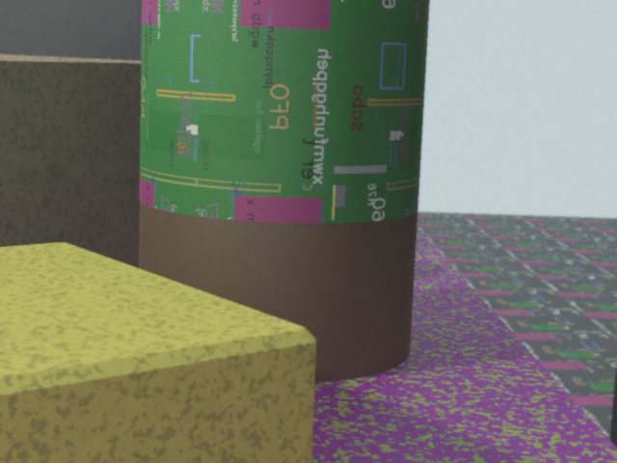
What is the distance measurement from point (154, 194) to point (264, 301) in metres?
0.041

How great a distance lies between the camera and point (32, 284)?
0.712ft

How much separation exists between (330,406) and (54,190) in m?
0.133

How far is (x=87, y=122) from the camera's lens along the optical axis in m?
0.353

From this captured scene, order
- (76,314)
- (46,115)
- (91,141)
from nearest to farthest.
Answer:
(76,314) → (46,115) → (91,141)

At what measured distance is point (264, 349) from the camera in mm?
182

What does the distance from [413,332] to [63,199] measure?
118 millimetres

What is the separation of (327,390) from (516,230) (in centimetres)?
431.5

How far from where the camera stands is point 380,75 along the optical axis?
265mm

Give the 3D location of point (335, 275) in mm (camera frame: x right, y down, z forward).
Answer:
(7, 11, 267)

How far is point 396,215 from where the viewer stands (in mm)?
277

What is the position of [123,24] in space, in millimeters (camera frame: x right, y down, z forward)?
(-142, -159, 837)

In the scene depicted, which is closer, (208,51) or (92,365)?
(92,365)

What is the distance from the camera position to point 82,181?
1.161 feet

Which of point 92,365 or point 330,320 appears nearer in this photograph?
point 92,365

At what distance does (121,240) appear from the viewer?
37.9 cm

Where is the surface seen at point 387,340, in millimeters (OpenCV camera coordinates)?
(20, 28, 281)

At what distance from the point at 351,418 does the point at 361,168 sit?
2.40 inches

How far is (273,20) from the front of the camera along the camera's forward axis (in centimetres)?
25.4

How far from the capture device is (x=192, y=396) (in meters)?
0.175

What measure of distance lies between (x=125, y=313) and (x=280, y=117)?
0.258 ft

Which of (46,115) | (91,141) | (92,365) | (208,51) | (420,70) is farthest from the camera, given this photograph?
(91,141)
